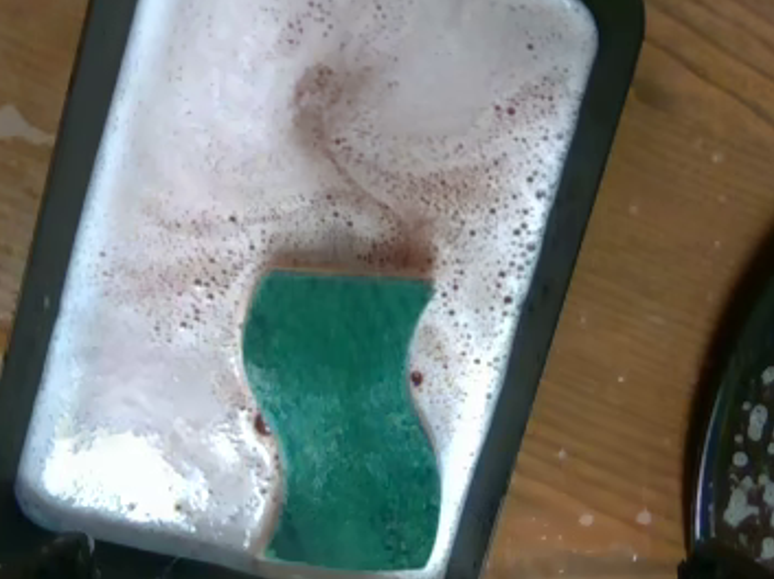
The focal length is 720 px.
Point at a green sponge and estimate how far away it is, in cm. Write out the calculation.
Pixel: (332, 321)
Edges: (335, 274), (349, 568)
Span in the image = √((349 − 335)² + (568 − 274)²) = 294 px
Real span ≈ 11.7 cm
Distance = focal length × real span ÷ span in the image = 720 × 11.7 ÷ 294 = 28.7 cm
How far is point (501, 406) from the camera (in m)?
0.289
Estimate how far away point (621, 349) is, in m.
0.311
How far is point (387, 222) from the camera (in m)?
0.280
